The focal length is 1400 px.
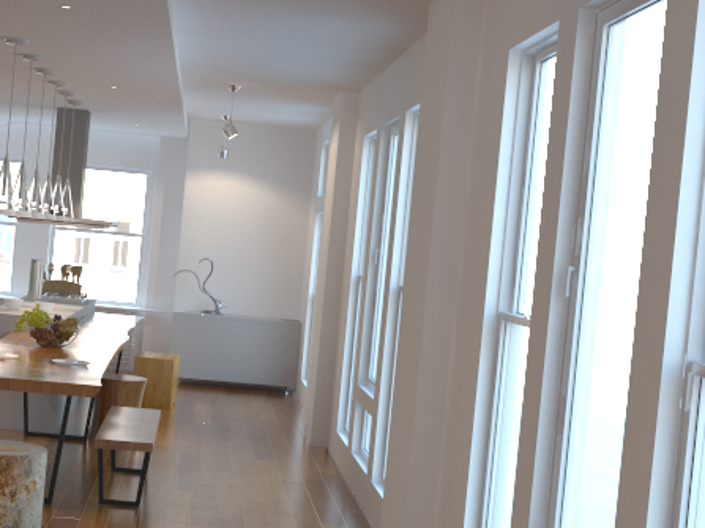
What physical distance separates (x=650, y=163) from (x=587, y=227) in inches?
31.1

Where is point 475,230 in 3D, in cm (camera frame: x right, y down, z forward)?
(49, -13, 566)

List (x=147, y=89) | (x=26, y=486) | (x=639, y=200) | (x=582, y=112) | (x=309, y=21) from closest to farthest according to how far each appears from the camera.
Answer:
(x=639, y=200) → (x=582, y=112) → (x=26, y=486) → (x=309, y=21) → (x=147, y=89)

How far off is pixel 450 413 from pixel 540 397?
147 cm

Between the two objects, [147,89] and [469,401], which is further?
[147,89]

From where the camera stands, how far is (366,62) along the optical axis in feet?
29.0

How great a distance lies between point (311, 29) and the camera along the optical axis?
7.68 metres

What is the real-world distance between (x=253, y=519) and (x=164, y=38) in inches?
104

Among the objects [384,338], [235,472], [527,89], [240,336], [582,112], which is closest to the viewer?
[582,112]

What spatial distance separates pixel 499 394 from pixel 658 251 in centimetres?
199

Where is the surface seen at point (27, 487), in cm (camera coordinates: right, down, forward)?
(-156, 108, 664)

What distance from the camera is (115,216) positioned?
14994 mm

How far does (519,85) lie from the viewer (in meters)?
5.33

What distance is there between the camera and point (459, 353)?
5745 mm

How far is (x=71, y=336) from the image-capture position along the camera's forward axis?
9.01 metres

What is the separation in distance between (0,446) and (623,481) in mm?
4087

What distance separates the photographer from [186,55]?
9.29m

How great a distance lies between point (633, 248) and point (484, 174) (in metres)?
1.76

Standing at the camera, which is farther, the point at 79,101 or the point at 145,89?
the point at 79,101

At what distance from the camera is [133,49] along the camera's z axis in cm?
778

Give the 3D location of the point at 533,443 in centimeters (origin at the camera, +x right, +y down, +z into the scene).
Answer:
(57, 56, 441)

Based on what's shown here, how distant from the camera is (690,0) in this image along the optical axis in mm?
3346

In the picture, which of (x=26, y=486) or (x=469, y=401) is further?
(x=26, y=486)
